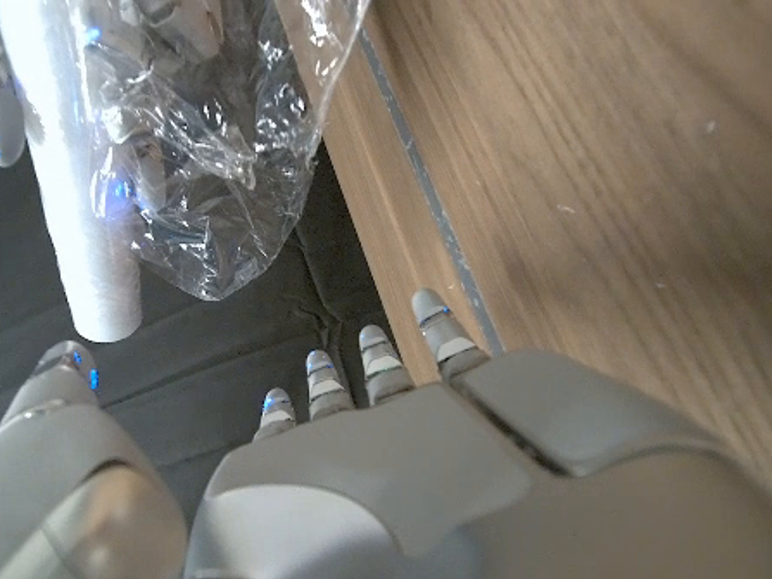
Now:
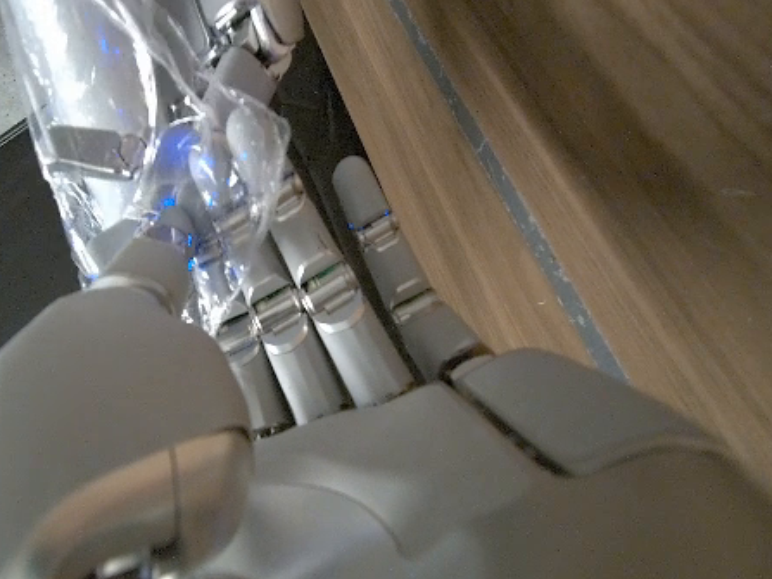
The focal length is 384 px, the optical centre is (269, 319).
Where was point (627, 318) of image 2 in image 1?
[505, 302]
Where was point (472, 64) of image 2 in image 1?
[403, 69]
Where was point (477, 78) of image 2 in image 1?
[406, 82]
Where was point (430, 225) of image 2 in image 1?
[372, 210]
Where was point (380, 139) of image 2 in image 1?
[335, 127]
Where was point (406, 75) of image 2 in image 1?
[353, 66]
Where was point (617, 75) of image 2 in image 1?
[498, 101]
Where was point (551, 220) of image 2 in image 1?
[457, 216]
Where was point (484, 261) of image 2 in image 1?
[411, 247]
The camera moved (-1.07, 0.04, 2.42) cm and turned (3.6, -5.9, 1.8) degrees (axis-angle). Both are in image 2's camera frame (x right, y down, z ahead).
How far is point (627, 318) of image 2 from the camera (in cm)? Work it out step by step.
Same point in image 1: (505, 302)
Lens distortion: small
With the camera's turn undone = (505, 302) rotated by (-3.6, 5.9, -1.8) degrees = (563, 317)
Parallax in x = 563 - 627 = -64 px
Pixels from centre = 563 - 269 = 294 px
Depth = (focal length * move right - pixels from centre * move ahead) / parallax = (384 * (-1.07) - 294 * 2.42) / (-64) = (-410.88 - 711.48) / (-64) = -1122.36 / (-64) = 17.5 cm
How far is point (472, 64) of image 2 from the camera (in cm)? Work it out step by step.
Same point in image 1: (403, 69)
Lens distortion: small, but non-square pixels can throw off triangulation
Depth: about 22.7 cm
